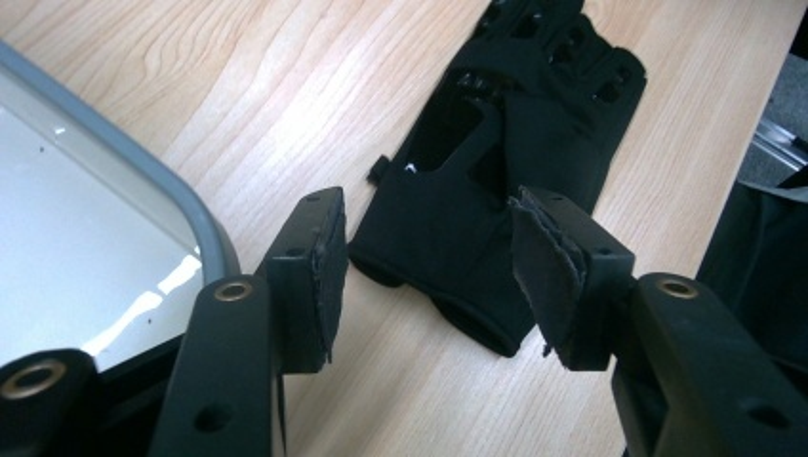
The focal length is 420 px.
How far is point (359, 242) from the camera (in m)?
0.173
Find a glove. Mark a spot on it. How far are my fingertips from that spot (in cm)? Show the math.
Where the fingertips would meet: pixel (422, 210), depth ≈ 10.8 cm
Glove: pixel (523, 120), depth ≈ 19.8 cm
Ahead = object depth - fingertip depth = 19.8 - 10.8 = 9.0 cm
Right of the fingertips ≈ 5.2 cm
Down from the fingertips ≈ -4.7 cm
Total distance = sqrt(ahead^2 + right^2 + down^2) = sqrt(9.0^2 + 5.2^2 + (-4.7)^2) = 11.4 cm
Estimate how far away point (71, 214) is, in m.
0.173
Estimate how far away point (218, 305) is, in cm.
7.0
